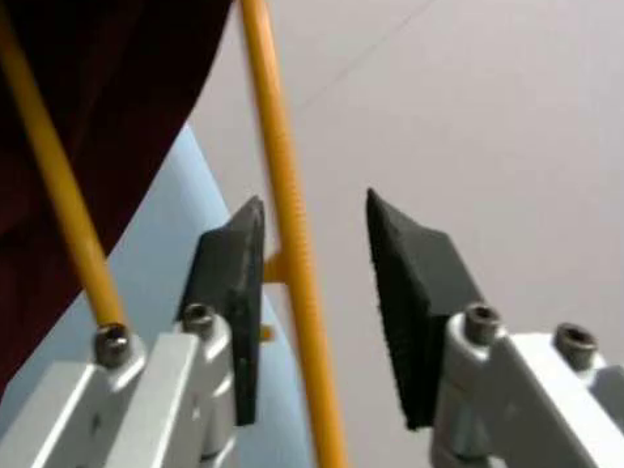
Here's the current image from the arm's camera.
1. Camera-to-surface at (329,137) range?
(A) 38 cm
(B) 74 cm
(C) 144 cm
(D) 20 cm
B
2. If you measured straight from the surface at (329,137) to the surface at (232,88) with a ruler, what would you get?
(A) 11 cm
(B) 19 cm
B
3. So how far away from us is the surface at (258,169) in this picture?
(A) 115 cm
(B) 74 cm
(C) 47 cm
B
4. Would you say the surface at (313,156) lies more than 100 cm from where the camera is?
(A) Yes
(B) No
B
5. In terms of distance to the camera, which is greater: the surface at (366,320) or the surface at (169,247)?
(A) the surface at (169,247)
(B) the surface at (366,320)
B
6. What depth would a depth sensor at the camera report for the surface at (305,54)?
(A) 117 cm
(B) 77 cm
B
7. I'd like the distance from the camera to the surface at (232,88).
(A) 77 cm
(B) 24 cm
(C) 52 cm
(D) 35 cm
A
